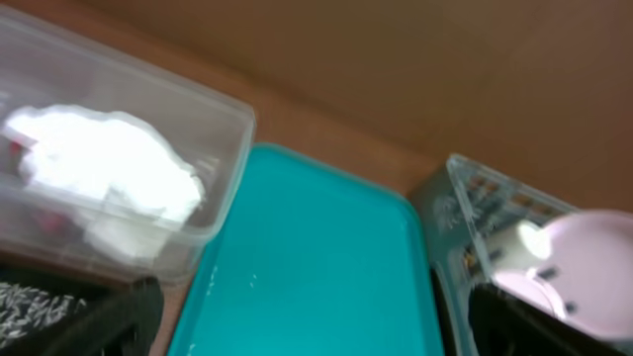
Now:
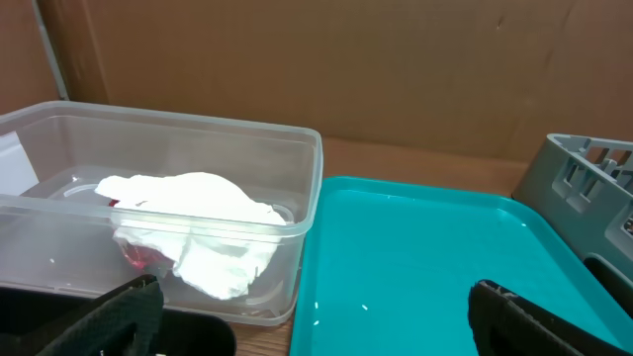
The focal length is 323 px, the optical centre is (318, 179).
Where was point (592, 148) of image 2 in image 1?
[477, 176]
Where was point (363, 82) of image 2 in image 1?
[319, 48]
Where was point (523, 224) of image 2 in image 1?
[403, 225]
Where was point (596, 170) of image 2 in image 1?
[466, 206]
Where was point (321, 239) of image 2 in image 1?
[234, 209]
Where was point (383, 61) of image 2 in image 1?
[343, 35]
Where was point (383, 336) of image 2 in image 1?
[260, 307]
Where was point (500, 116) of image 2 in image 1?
[428, 119]
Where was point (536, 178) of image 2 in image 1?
[428, 190]
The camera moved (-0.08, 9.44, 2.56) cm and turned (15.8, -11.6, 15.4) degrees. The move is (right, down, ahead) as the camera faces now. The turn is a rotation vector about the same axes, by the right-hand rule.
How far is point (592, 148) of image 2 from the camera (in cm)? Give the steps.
Match in image 1: (477, 176)
Lens distortion: small
Corrected for the turn = (477, 176) rotated by (-15.8, 11.6, -15.4) degrees = (577, 213)
Disparity in y = 213 - 148 = 65 px
Pixels from centre = 213 - 179 = 34 px
Depth = (focal length · move down - pixels from centre · move ahead) / disparity = (323 · 9.44 - 34 · 2.56) / 65 = (3049.12 - 87.04) / 65 = 2962.08 / 65 = 45.6 cm
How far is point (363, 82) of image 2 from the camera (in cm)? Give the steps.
Match in image 1: (319, 48)
Lens distortion: small
Corrected for the turn = (319, 48) rotated by (-15.8, 11.6, -15.4) degrees = (361, 137)
Disparity in y = 137 - 82 = 55 px
Pixels from centre = 137 - 179 = -42 px
Depth = (focal length · move down - pixels from centre · move ahead) / disparity = (323 · 9.44 - (-42) · 2.56) / 55 = (3049.12 - (-107.52)) / 55 = 3156.64 / 55 = 57.4 cm
